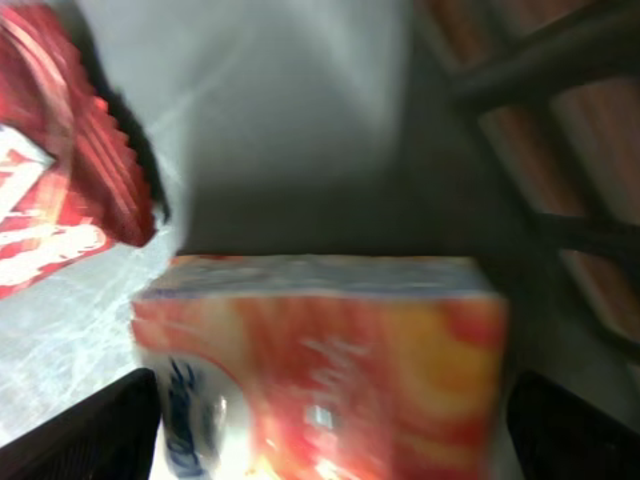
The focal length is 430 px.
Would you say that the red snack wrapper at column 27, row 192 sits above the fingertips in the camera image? yes
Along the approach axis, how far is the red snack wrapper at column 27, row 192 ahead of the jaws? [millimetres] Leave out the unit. 8
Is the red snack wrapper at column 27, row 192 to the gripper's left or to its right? left
